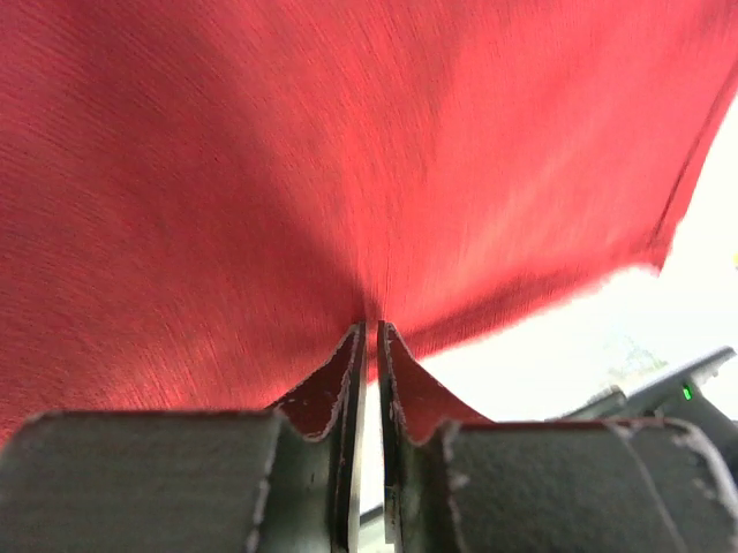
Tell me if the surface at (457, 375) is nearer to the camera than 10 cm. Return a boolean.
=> false
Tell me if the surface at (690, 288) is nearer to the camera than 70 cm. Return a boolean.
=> true
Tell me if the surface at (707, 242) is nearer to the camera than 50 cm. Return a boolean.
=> true
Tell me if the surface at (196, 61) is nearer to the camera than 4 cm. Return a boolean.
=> false
